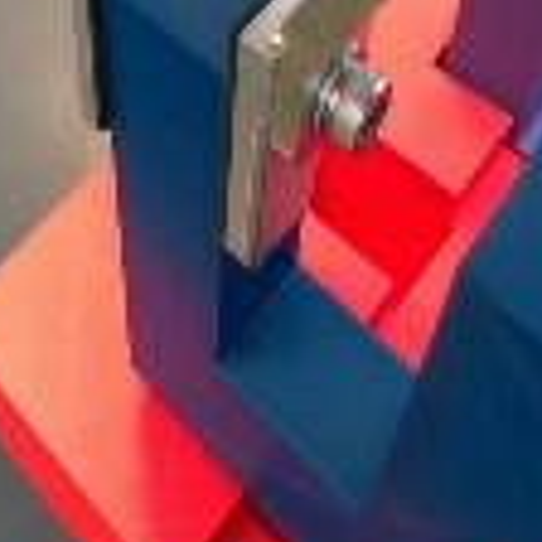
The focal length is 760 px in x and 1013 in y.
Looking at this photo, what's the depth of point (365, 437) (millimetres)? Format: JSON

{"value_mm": 172}

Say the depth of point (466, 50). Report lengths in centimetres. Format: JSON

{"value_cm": 26.8}

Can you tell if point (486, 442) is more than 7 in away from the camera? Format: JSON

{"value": false}

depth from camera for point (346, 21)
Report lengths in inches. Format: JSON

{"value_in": 4.5}

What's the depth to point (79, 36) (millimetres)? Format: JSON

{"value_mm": 141}

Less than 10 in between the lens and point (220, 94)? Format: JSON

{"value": true}

